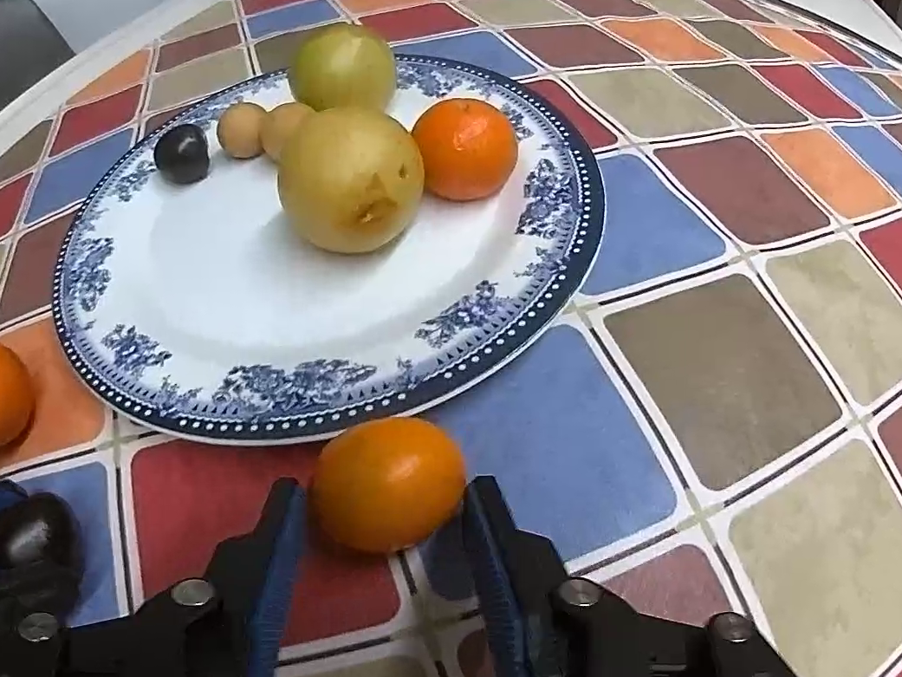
**For a 2 centimetres opening, is the orange at column 387, row 482 narrow enough? Answer yes or no.**
No.

**In the actual world, the round table at column 810, row 272 is how far from the orange at column 387, row 482?**
~18.3 centimetres.

**So which is further, the plate at column 342, row 307 or the orange at column 387, row 482?**
The plate.

**What's the depth to the round table at column 810, row 272?**
~15.9 centimetres.

